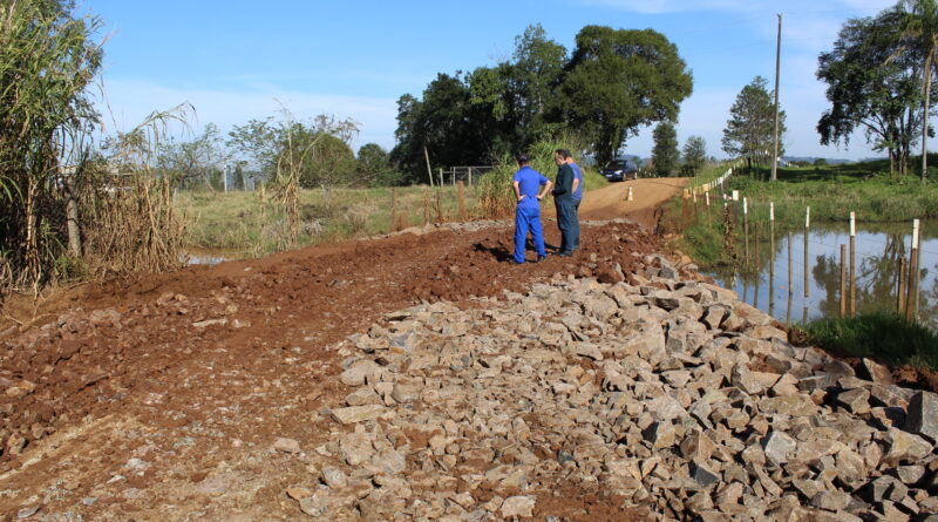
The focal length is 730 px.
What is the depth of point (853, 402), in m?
5.74
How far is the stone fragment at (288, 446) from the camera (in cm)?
495.7
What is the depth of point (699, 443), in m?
5.00
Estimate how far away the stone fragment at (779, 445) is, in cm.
494.1
